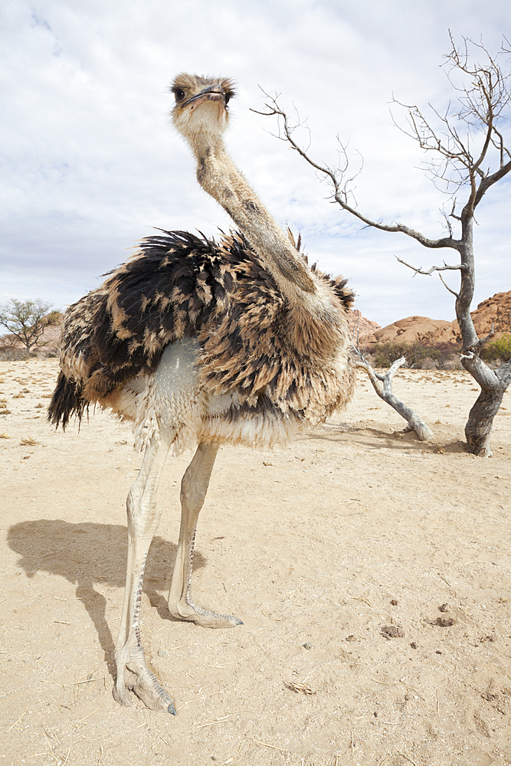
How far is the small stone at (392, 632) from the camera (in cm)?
288.9
